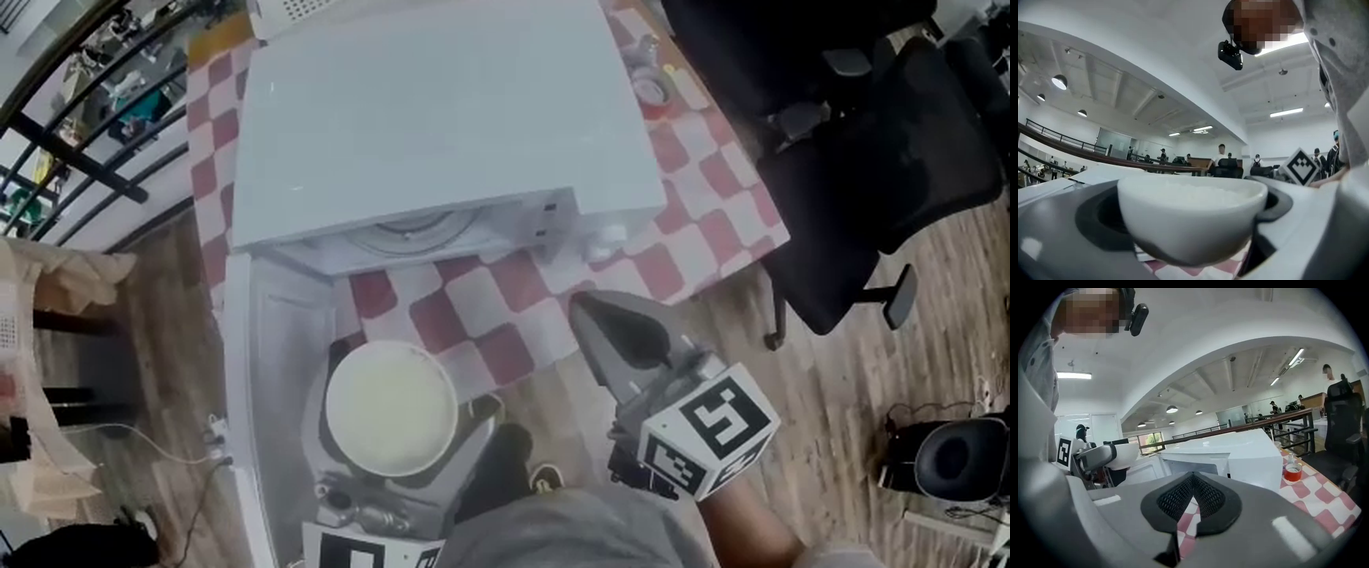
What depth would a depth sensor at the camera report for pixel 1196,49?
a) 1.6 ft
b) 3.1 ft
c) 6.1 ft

c

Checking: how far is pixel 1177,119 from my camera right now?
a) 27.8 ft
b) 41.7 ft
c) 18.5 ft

c

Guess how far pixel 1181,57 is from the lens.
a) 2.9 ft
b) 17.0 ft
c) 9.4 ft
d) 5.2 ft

d

